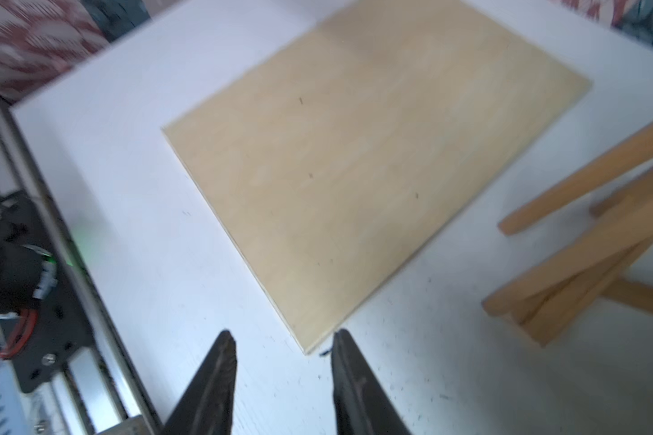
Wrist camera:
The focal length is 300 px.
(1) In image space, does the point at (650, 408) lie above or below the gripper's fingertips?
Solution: In the image, the point at (650, 408) is below the gripper's fingertips.
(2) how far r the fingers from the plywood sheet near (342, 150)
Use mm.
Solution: approx 281 mm
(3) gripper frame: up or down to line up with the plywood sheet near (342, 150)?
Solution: Shift down.
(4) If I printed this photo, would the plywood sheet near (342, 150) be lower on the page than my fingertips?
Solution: No.
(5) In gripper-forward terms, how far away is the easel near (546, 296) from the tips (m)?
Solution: 0.116 m in the pointing direction.
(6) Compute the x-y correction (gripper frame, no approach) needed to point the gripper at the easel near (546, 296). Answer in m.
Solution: It's 0.211 m right and 0.106 m down.
